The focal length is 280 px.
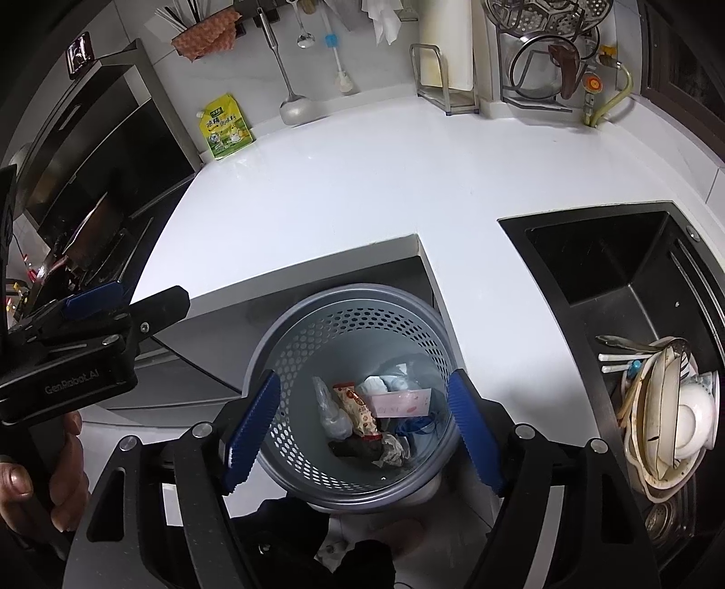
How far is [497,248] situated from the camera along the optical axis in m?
0.258

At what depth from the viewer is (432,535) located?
65.7cm

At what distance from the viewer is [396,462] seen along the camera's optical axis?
1.412 ft

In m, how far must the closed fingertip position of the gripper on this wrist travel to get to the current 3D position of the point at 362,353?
0.351

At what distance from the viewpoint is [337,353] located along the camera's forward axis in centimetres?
45.6

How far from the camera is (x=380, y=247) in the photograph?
0.304 meters

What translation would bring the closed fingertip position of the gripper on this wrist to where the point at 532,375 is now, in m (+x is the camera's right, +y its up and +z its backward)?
(0.131, -0.016, -0.057)

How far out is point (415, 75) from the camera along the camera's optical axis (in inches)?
21.45

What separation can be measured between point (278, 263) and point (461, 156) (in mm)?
319

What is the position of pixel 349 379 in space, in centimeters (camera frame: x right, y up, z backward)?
(-2.9, -13.6, -52.5)

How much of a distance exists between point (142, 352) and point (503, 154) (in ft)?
2.551

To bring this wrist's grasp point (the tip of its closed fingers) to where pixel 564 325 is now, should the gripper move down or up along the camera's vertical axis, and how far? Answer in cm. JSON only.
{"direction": "up", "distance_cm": 2.2}

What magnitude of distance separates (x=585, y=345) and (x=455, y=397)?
0.169 meters

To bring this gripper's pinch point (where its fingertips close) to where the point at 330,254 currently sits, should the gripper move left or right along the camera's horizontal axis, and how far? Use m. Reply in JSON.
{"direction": "left", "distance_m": 0.038}

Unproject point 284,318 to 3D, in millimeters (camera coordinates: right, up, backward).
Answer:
(-104, -13, -356)

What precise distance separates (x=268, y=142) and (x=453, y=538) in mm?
1288

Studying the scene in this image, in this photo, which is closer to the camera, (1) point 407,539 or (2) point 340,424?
(2) point 340,424

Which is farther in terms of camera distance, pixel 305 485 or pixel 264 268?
pixel 264 268

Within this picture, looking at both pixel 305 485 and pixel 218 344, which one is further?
pixel 218 344

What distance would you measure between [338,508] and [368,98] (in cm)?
86.5

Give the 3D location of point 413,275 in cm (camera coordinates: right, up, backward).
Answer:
(6.6, 4.4, -36.3)

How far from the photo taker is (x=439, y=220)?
296mm

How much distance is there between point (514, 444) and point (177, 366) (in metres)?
0.643

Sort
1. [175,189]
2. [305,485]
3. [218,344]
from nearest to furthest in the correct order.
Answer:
[305,485] < [218,344] < [175,189]

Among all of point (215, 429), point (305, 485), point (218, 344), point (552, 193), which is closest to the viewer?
point (215, 429)

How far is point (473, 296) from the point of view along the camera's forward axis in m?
0.236

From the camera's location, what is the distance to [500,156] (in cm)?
35.4
